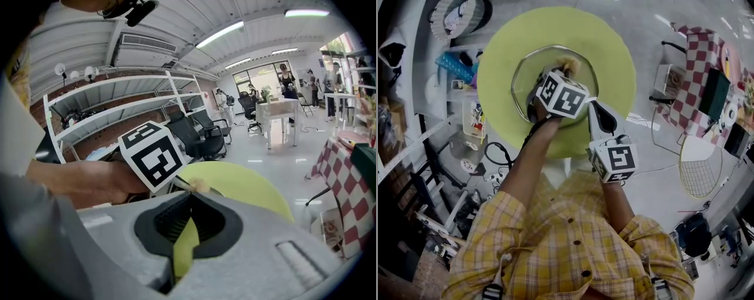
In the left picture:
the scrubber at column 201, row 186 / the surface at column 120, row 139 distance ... 198 mm.
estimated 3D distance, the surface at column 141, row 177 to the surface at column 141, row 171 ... 7 mm.
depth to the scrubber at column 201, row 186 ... 212 mm.
